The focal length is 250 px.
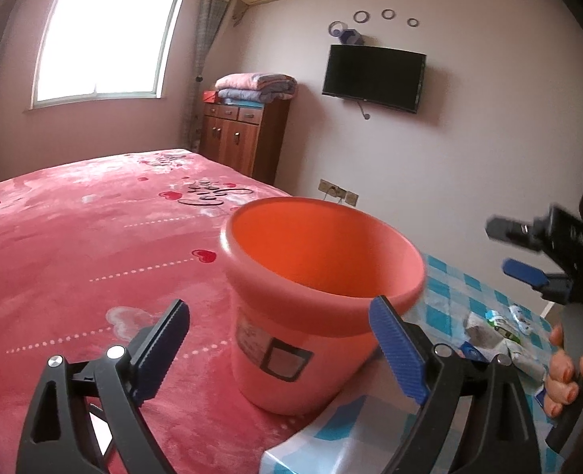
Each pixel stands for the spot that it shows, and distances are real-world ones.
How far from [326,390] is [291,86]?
2.04 meters

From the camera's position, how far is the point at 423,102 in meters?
1.22

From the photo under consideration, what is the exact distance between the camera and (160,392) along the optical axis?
0.25 m

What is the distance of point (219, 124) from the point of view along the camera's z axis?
205.7 centimetres

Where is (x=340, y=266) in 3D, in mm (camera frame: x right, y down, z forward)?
(70, 42, 345)

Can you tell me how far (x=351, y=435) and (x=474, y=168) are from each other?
1.55 m

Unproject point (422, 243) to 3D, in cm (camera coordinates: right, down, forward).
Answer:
(88.6, 4.7, 148.5)

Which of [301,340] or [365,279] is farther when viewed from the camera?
[365,279]

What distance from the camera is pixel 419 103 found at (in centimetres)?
123.6

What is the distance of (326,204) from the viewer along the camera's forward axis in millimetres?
338

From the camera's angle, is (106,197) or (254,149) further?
(254,149)

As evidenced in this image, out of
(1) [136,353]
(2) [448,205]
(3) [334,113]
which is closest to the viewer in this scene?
(1) [136,353]

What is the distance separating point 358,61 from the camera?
131.5cm

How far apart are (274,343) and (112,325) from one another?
32.4cm

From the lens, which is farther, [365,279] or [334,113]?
[334,113]

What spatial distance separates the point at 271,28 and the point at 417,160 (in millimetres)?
1846

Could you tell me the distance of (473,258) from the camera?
1.26 meters

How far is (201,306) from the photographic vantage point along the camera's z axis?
16.61 inches

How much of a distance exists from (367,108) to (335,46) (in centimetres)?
54.6

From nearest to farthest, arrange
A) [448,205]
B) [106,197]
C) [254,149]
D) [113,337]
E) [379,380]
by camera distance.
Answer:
[379,380] < [113,337] < [106,197] < [448,205] < [254,149]

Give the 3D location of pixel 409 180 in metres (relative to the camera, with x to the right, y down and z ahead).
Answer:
(0.776, -0.367, 1.444)

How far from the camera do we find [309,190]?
6.496 feet

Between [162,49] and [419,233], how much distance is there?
289.1cm
